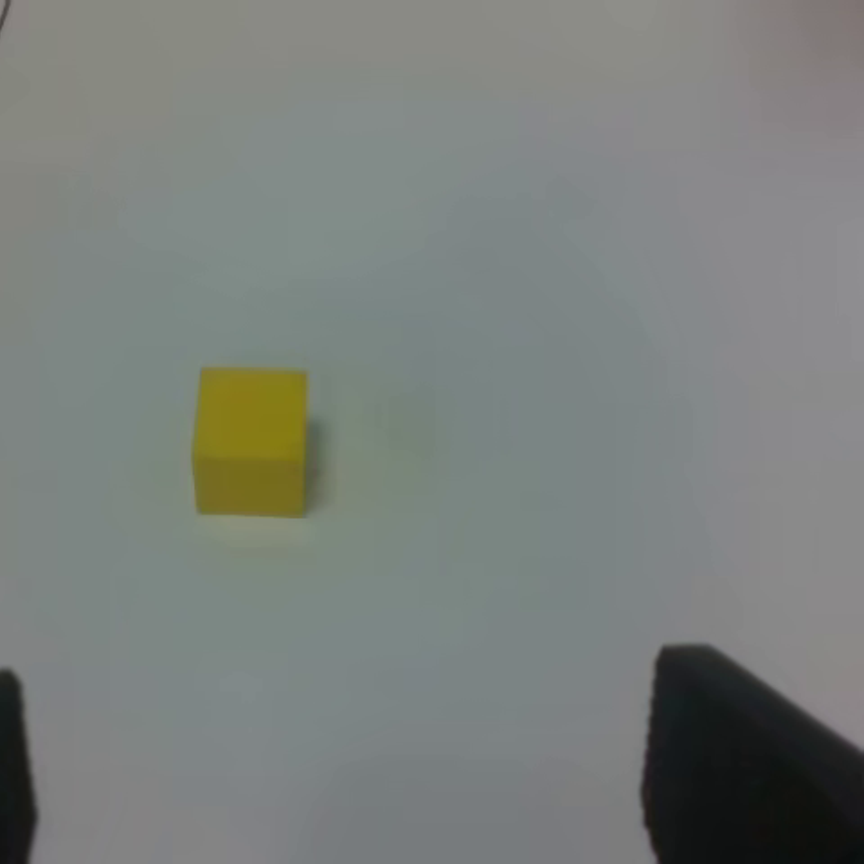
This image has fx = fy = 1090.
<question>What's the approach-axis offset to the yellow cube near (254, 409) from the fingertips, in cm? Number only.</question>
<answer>26.5</answer>
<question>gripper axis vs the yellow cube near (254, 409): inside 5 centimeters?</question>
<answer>no</answer>
